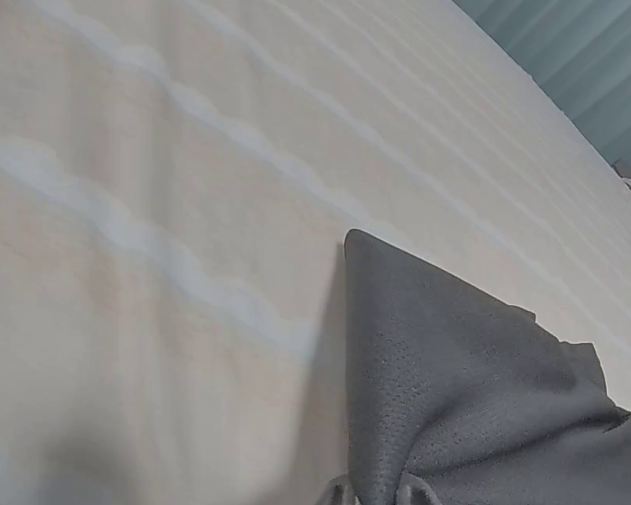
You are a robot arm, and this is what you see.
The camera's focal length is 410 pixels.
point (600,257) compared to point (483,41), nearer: point (600,257)
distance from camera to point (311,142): 20.7 cm
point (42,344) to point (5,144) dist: 6.8 cm
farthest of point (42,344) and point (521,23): point (521,23)
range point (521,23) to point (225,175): 155.7 cm
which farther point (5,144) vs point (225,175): point (225,175)
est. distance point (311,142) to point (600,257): 42.4 cm
